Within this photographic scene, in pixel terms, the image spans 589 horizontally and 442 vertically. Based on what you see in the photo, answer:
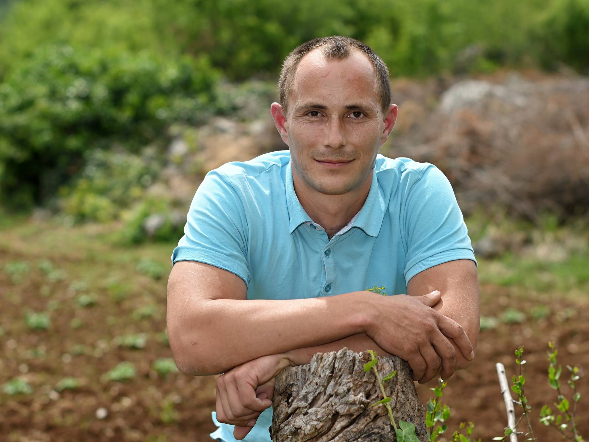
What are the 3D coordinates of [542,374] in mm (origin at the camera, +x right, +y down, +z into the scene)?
(1817, 1123, 4872)

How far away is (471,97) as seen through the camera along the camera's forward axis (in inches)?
395

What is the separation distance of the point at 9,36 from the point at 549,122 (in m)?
25.9

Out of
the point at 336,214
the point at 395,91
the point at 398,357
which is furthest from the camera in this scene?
the point at 395,91

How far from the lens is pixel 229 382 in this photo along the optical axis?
1.74m

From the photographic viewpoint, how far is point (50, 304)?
6562 mm

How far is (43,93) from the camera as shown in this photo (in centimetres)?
1296

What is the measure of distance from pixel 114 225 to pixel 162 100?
365 cm

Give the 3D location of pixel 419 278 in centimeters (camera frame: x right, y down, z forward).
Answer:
(38, 18, 202)

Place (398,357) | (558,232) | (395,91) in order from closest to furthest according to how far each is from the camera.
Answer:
(398,357), (558,232), (395,91)

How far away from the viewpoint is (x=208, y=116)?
13.0 m

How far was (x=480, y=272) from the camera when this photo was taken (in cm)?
678

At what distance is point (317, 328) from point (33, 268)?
6.88m

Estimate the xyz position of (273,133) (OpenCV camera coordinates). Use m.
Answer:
(-0.33, -1.36, 10.30)

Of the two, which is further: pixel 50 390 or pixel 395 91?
pixel 395 91

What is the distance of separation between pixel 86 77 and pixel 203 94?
2416mm

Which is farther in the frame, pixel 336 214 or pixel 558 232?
pixel 558 232

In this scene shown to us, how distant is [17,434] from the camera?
4269 millimetres

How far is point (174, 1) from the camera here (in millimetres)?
16765

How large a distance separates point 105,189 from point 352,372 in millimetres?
10453

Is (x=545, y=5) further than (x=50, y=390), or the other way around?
(x=545, y=5)

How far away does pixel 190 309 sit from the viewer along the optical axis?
1821 mm

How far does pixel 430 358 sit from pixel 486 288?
4.84 metres
